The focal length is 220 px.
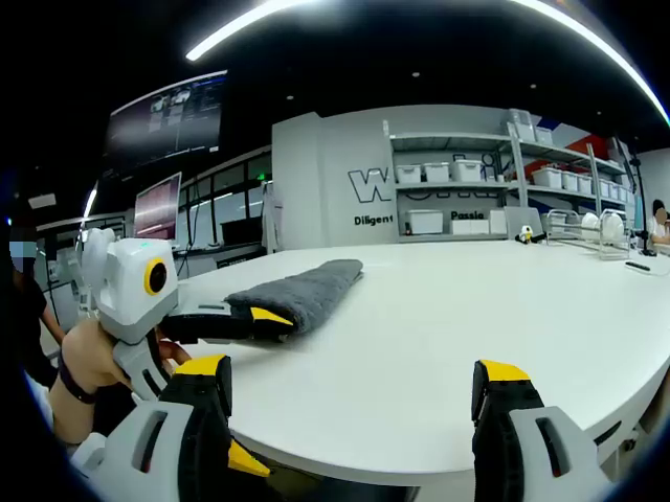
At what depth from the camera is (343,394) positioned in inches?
5.97

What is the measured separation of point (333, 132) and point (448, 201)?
1880mm

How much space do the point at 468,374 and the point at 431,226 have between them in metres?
2.454

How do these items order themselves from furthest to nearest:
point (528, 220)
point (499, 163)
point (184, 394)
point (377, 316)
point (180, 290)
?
point (499, 163)
point (528, 220)
point (180, 290)
point (377, 316)
point (184, 394)

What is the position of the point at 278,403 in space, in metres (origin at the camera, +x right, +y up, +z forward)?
(-0.054, -0.112, 0.141)

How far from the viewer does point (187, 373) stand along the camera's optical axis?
0.067 m

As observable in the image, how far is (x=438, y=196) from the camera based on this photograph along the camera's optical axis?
2646 mm

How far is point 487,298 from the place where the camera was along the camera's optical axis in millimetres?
306

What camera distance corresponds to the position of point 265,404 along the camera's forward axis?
5.46 inches

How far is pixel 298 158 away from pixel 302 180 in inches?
12.97

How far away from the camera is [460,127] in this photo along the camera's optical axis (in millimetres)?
2376

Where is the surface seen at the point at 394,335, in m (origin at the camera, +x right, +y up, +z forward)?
(0.054, -0.087, 0.244)

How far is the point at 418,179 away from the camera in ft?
7.393

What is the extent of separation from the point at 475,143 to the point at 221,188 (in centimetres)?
448.8

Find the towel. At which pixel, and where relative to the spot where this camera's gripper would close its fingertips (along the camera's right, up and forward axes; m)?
(306, 289), offset (-0.072, 0.014, 0.187)

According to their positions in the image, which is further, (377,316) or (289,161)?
(289,161)

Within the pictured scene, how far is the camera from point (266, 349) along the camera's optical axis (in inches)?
8.87

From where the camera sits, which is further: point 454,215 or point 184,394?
point 454,215
